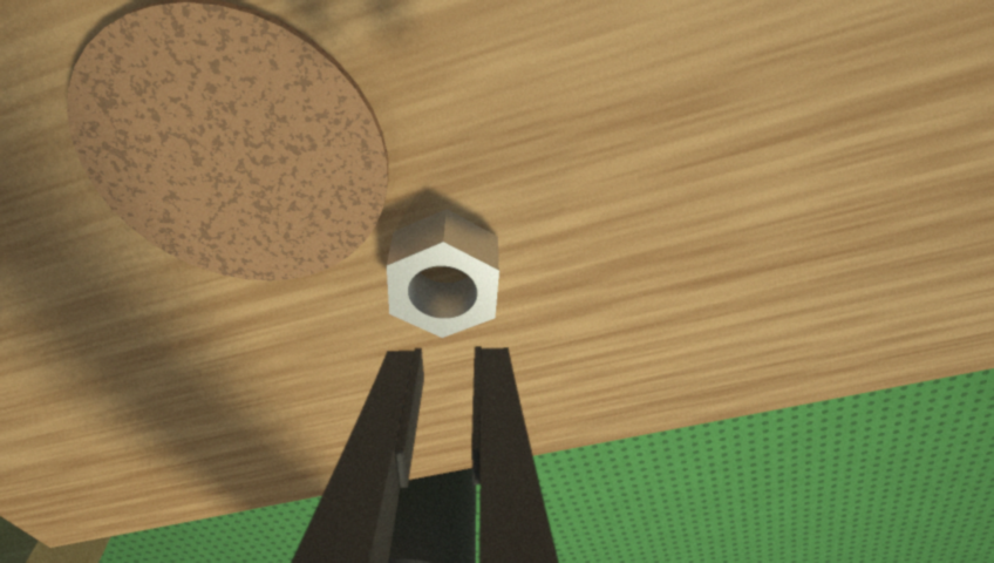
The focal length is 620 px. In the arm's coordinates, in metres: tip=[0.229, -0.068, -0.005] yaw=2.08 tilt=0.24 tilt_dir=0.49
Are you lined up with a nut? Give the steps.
Nut: at (436, 297)
Where the gripper would land: (461, 159)
Offset right in the picture ≈ -0.013 m
Offset up in the picture ≈ -0.054 m
Picture right, in the arm's axes = (cos(yaw), sin(yaw)) = (cos(2.08), sin(2.08)) = (-0.487, 0.873)
Picture up, in the arm's axes = (-sin(yaw), cos(yaw)) = (-0.873, -0.487)
Move = offset right * picture right + offset up * picture up = -0.013 * (-0.487, 0.873) + (-0.054) * (-0.873, -0.487) = (0.053, 0.015) m
Goal = tip + move = (0.229, -0.068) + (0.053, 0.015) = (0.282, -0.053) m
Distance to move = sqrt(0.053^2 + 0.015^2) = 0.055 m
Lined up (within 0.02 m)? 0.055 >= 0.02, so no
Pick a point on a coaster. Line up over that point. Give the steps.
Coaster: at (229, 140)
Where the gripper would land: (461, 159)
Offset right in the picture ≈ -0.074 m
Offset up in the picture ≈ 0.011 m
Picture right, in the arm's axes = (cos(yaw), sin(yaw)) = (cos(2.08), sin(2.08)) = (-0.487, 0.873)
Picture up, in the arm's axes = (-sin(yaw), cos(yaw)) = (-0.873, -0.487)
Move = offset right * picture right + offset up * picture up = -0.074 * (-0.487, 0.873) + 0.011 * (-0.873, -0.487) = (0.026, -0.070) m
Goal = tip + move = (0.229, -0.068) + (0.026, -0.070) = (0.255, -0.138) m
Distance to move = sqrt(0.026^2 + (-0.070)^2) = 0.075 m
Lined up to begin with (within 0.02 m)? 0.075 >= 0.02, so no
